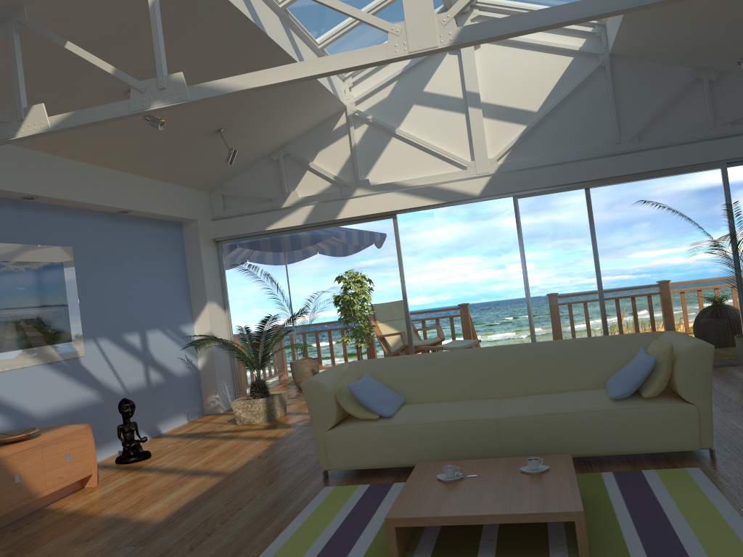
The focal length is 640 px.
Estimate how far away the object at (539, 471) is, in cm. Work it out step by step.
Edges: (519, 469), (549, 466)
True span ≈ 14.4 cm
Span in pixels = √((549 - 519)² + (469 - 466)²) = 30 px
Depth = focal length · true span / span in pixels = 640 · 14.4 / 30 = 307.2 cm
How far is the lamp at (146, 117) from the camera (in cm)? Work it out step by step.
Edges: (127, 94), (164, 126)
True span ≈ 37.7 cm
Span in pixels = √((164 - 127)² + (126 - 94)²) = 49 px
Depth = focal length · true span / span in pixels = 640 · 37.7 / 49 = 492.4 cm
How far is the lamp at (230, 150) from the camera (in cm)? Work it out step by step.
Edges: (221, 128), (233, 164)
True span ≈ 36.6 cm
Span in pixels = √((233 - 221)² + (164 - 128)²) = 38 px
Depth = focal length · true span / span in pixels = 640 · 36.6 / 38 = 616.4 cm
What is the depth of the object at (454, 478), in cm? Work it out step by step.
Edges: (437, 478), (464, 477)
True span ≈ 13.3 cm
Span in pixels = √((464 - 437)² + (478 - 477)²) = 27 px
Depth = focal length · true span / span in pixels = 640 · 13.3 / 27 = 315.3 cm
